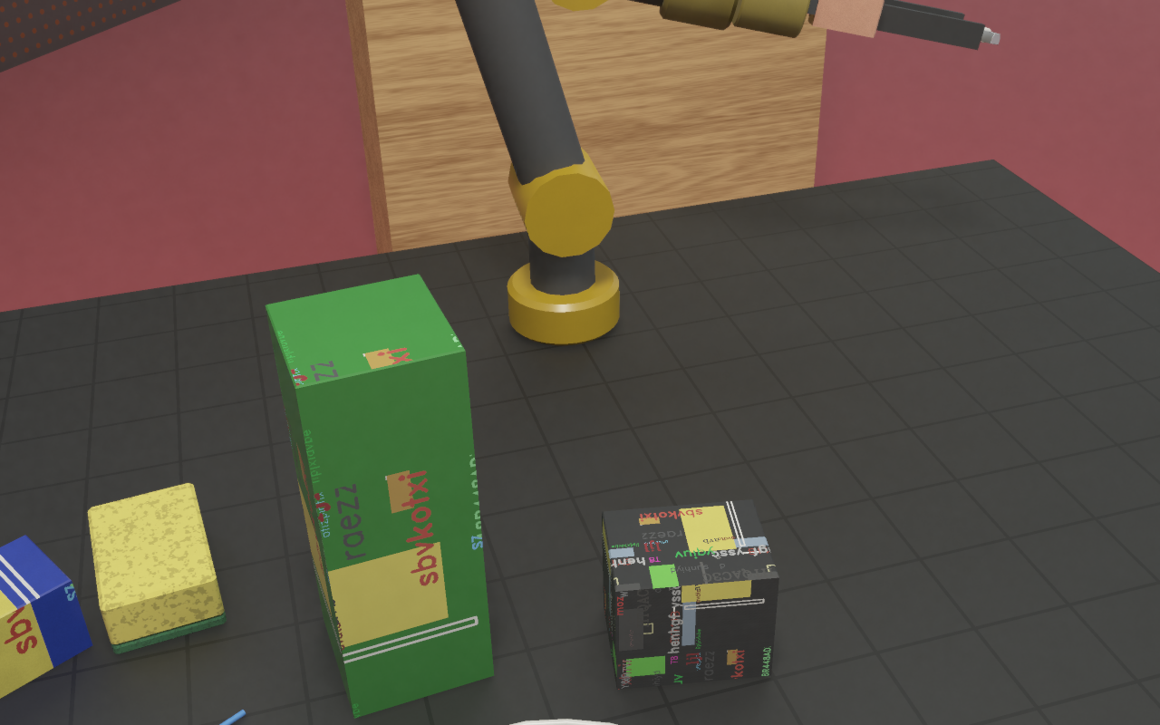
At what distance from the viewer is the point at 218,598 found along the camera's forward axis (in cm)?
67.2

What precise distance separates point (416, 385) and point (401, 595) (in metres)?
0.117

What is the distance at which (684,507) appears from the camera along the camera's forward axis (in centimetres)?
64.9

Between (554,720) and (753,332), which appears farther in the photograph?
(753,332)

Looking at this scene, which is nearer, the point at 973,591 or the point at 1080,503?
the point at 973,591

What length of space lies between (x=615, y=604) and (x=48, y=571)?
0.981ft

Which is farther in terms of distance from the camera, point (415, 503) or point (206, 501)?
point (206, 501)

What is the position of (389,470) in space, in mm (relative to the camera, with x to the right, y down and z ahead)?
(-85, 48, 554)

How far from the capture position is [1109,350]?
89.3 centimetres

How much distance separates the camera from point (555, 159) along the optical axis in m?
0.852

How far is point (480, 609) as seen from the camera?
0.617 meters

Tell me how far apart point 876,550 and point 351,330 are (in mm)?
343

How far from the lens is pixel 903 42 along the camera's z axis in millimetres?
3473

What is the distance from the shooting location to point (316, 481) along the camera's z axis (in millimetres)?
543

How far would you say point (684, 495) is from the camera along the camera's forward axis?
767 mm

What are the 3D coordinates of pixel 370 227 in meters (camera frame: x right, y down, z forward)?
(-0.434, -0.280, 2.576)

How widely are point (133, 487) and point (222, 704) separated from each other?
207 millimetres
